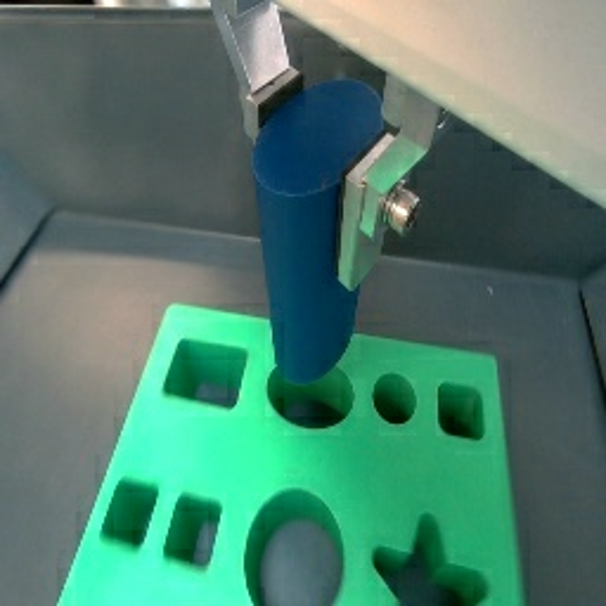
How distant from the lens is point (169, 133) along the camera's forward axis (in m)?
0.33

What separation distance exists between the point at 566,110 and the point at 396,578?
0.714ft

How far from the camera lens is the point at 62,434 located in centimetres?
28.9

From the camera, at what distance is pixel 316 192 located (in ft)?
0.36

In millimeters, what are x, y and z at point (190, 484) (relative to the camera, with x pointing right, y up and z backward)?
(-62, -80, -215)

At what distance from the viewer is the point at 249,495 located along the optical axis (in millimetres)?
210

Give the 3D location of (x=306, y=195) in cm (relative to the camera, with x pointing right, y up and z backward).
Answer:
(0.3, 2.4, -10.9)

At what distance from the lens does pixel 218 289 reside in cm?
34.6

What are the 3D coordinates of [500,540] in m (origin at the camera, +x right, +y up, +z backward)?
(0.106, -0.093, -0.190)

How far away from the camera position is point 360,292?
0.33m

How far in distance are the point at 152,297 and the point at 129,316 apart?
0.96 inches

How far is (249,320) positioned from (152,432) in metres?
0.08

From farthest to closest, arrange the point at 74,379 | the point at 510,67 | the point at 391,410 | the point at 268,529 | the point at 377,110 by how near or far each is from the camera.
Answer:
the point at 74,379, the point at 391,410, the point at 268,529, the point at 377,110, the point at 510,67

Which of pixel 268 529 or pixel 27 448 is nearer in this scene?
pixel 268 529

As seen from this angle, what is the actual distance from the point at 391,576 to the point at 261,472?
9.1 cm

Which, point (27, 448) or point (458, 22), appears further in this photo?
point (27, 448)

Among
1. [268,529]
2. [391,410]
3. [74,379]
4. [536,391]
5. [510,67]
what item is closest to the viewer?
[510,67]

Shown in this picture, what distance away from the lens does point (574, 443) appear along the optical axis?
25.9cm

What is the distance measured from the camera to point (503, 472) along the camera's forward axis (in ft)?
0.68

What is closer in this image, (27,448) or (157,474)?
(157,474)

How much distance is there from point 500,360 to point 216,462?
226 millimetres

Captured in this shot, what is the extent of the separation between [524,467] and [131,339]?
31.9cm

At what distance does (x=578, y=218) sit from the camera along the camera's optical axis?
0.29m
